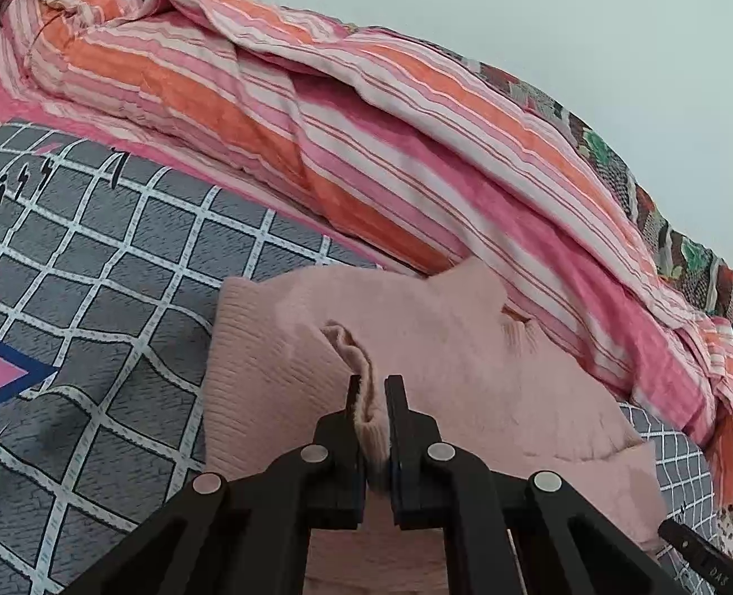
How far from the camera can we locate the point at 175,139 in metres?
0.273

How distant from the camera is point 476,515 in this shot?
55mm

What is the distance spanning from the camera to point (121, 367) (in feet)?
0.386

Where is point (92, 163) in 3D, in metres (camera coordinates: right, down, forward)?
(-0.189, -0.092, 0.168)

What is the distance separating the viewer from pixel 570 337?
0.311 meters

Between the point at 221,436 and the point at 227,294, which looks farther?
the point at 227,294

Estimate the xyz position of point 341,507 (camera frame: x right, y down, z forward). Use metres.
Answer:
(-0.006, 0.047, 0.066)

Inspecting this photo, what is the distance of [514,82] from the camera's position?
1.185 feet

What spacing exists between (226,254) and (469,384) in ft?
0.574

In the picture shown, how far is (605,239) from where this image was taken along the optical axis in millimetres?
274

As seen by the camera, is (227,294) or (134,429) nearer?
(134,429)

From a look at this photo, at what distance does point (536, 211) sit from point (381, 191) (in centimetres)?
13.6

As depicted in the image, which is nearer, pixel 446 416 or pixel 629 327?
pixel 446 416

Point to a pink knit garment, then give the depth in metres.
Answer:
(435, 356), 0.210 metres

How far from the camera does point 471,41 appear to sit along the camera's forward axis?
1.316 ft

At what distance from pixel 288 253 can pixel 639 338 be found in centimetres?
37.3

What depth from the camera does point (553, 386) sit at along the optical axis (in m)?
0.257

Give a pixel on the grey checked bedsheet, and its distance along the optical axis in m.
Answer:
(98, 273), 0.150 m

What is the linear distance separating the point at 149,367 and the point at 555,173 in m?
0.339
